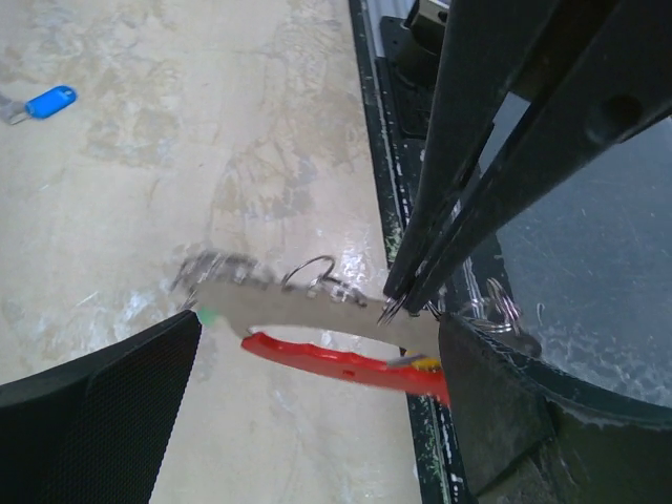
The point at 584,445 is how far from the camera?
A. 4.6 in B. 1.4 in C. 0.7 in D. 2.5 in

D

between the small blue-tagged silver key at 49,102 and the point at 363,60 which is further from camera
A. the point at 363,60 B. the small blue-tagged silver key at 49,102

A

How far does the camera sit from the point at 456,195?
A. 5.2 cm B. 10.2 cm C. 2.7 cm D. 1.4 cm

B

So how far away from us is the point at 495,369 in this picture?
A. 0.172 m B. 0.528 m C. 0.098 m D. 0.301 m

C

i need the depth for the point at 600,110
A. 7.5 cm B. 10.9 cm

A

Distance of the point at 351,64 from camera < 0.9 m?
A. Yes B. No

A

